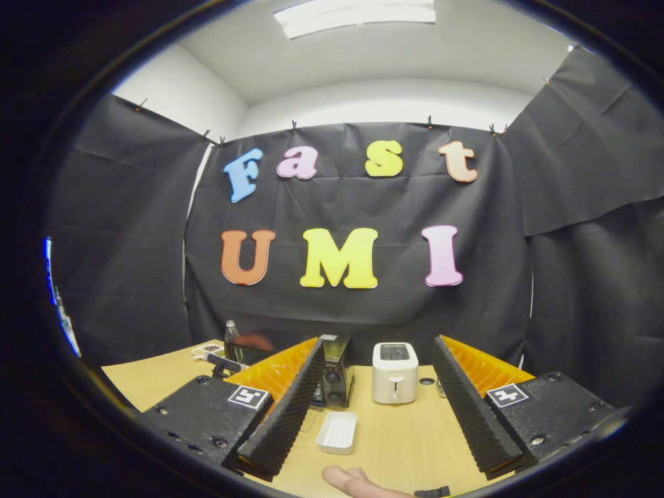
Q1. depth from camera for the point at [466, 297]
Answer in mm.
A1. 821 mm.

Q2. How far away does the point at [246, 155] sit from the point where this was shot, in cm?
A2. 119.7 cm.

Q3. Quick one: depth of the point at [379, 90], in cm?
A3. 140.6 cm.

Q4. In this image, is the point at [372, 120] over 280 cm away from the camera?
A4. No.

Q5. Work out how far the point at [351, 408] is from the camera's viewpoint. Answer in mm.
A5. 448 mm.

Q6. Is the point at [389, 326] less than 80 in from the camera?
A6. Yes.

